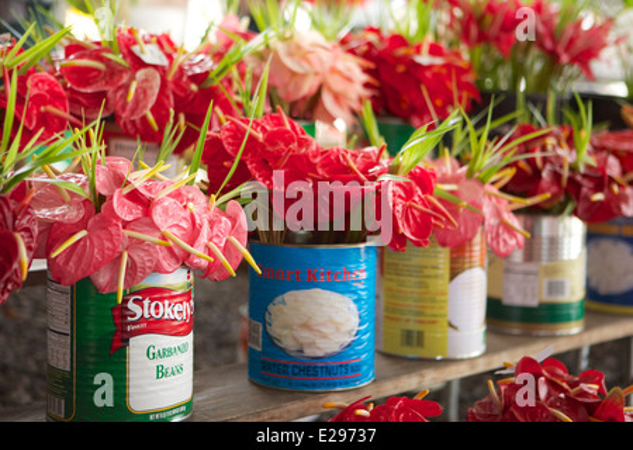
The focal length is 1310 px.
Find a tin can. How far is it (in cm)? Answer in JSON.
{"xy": [121, 350], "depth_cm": 142.7}
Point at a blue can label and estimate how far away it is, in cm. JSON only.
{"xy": [312, 317], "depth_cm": 157.6}
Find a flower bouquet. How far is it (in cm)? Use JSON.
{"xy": [315, 241], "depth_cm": 160.5}
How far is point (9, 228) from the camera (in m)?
1.243
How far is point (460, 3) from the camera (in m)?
2.362
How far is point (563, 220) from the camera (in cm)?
189.9
